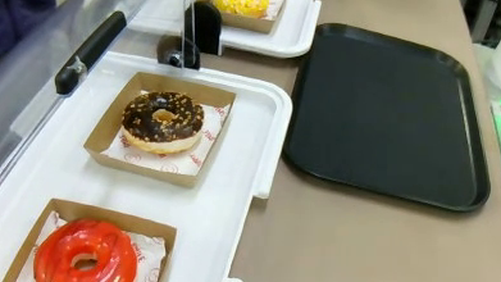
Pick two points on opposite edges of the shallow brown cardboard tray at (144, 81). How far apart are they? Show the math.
Real span ≈ 13.7 cm
Edge pixels: (105, 112), (219, 142)
Apparent span = sqrt((219 - 105)^2 + (142 - 112)^2) = 118 px
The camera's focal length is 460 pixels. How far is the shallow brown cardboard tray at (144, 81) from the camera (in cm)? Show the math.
Depth = focal length * real span / apparent span = 460 * 13.7 / 118 = 53.4 cm
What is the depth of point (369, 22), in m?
0.760
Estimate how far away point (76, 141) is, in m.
0.514
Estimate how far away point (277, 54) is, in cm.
63.3
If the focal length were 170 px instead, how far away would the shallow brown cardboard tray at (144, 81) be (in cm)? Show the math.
Depth = focal length * real span / apparent span = 170 * 13.7 / 118 = 19.7 cm
